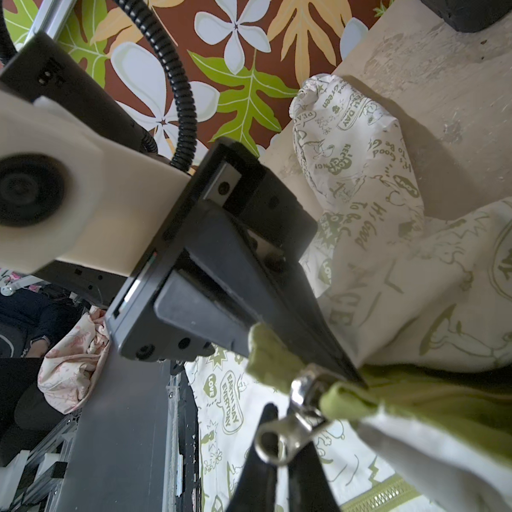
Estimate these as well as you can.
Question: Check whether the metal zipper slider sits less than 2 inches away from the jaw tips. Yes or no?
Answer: yes

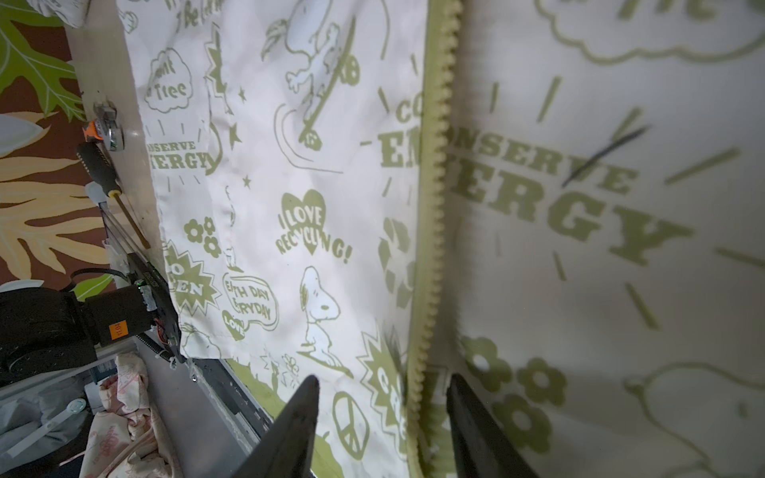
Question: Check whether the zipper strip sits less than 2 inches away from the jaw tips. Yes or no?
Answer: no

